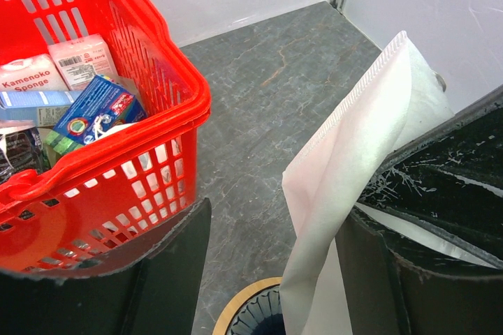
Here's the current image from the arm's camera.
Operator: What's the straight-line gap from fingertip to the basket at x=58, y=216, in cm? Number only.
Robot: 21.1
